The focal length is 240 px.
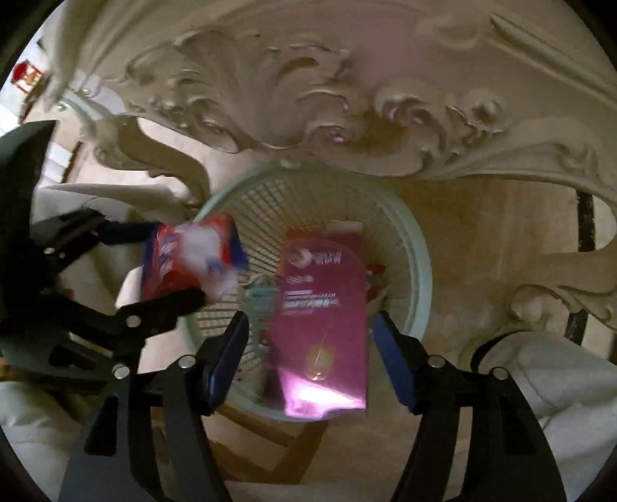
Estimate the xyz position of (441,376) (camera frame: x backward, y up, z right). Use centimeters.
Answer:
(-6.5, -4.2, 4.4)

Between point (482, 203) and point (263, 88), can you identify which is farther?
point (482, 203)

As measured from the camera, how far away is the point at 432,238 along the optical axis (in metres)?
0.388

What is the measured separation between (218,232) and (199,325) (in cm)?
13.7

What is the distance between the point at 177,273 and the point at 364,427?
1.407ft

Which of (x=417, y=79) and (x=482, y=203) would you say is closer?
(x=417, y=79)

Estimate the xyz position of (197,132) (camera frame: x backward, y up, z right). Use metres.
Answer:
(-0.173, 0.109, -0.103)

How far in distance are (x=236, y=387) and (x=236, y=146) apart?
0.720 ft

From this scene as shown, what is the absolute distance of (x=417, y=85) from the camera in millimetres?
70

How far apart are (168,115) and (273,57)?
0.137m

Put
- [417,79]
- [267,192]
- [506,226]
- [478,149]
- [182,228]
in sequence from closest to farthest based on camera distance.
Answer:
[417,79]
[478,149]
[182,228]
[267,192]
[506,226]

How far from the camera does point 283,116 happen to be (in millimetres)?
116

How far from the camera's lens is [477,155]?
0.093m

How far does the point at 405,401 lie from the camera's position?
6.7 cm

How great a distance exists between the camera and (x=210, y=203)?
0.227 metres

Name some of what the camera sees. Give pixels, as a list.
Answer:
- ring (420, 247)
- magenta cream box (324, 309)

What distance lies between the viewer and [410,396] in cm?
6.4

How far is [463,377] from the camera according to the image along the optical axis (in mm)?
65
